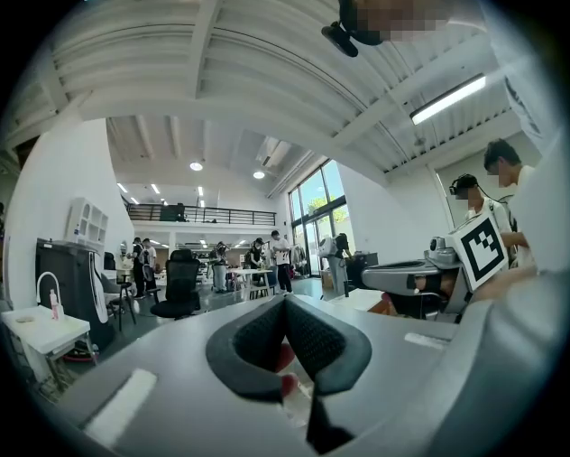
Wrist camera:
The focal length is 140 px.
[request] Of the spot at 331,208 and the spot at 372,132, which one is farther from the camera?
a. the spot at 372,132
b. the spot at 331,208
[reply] b.
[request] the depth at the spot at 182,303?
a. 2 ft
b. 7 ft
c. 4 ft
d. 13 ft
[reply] c.
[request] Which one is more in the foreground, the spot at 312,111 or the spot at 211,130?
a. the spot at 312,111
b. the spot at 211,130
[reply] a.
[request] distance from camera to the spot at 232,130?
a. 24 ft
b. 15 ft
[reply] b.
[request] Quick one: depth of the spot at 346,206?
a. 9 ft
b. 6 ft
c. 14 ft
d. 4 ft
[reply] c.
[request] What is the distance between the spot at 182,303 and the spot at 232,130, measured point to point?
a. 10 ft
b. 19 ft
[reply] b.
